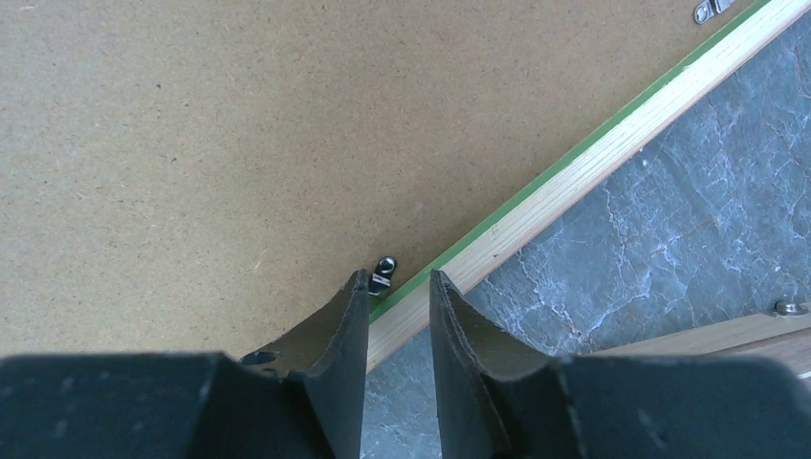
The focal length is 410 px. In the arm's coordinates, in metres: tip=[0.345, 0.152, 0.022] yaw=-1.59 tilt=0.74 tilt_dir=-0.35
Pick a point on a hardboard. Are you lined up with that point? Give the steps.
Hardboard: pixel (252, 143)
Where the gripper would land if lowered vertically: (394, 272)
Gap right in the picture ≈ -0.048 m
Gap up in the picture ≈ 0.048 m
Picture right, in the arm's axes = (cos(yaw), sin(yaw)) = (cos(-1.59), sin(-1.59)) = (-0.019, -1.000)
Picture up, in the arm's axes = (-sin(yaw), cos(yaw)) = (1.000, -0.019)
Move = gap right × picture right + gap up × picture up = -0.048 × (-0.019, -1.000) + 0.048 × (1.000, -0.019) = (0.049, 0.047) m
Goal = tip + move = (0.345, 0.152) + (0.049, 0.047) = (0.394, 0.199) m
Distance to move = √(0.049² + 0.047²) = 0.068 m
Lined up (within 0.02 m)? 0.068 ≥ 0.02, so no
